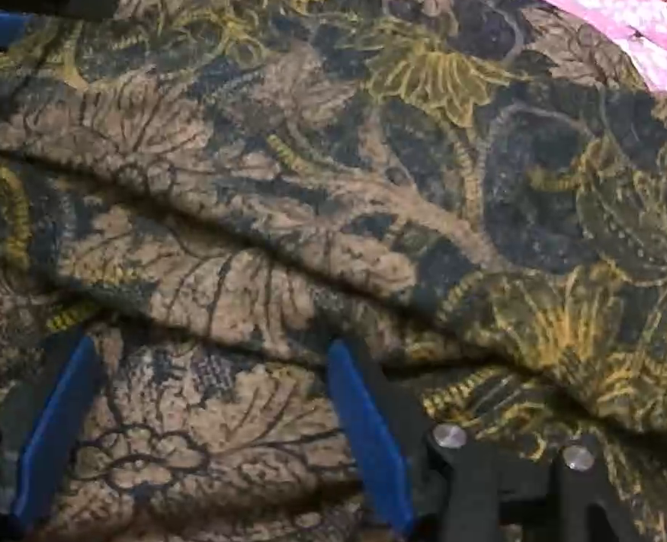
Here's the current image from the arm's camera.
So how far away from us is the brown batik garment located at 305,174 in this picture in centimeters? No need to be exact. approx. 15 cm
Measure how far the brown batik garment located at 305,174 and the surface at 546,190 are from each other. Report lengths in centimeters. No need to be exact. approx. 9 cm
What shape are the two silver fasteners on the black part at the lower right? They are round.
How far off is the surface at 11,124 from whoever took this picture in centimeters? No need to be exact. approx. 13 cm
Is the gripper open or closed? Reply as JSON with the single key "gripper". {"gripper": "open"}
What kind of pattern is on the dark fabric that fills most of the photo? It has a pattern of flowers, leaves and curling stems.
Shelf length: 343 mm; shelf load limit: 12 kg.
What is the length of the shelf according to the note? 343 mm
